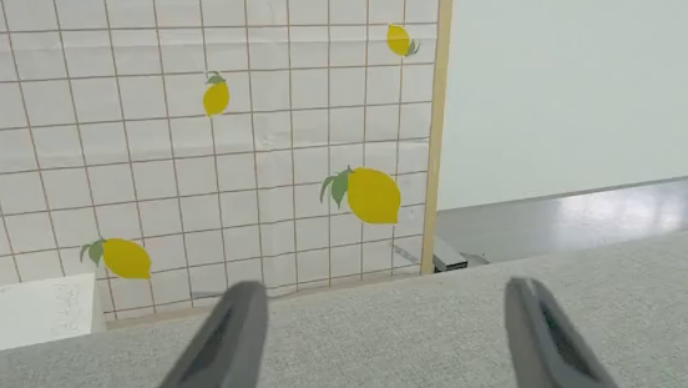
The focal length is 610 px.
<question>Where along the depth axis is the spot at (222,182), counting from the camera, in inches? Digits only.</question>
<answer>30.8</answer>
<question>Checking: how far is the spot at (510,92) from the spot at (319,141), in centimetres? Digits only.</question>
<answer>43.1</answer>
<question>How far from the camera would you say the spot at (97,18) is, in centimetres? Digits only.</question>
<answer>67.4</answer>
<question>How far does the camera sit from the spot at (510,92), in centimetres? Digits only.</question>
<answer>107.6</answer>
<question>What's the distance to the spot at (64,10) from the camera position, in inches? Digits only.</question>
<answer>26.0</answer>
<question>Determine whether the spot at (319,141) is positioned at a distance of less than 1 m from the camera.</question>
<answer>Yes</answer>
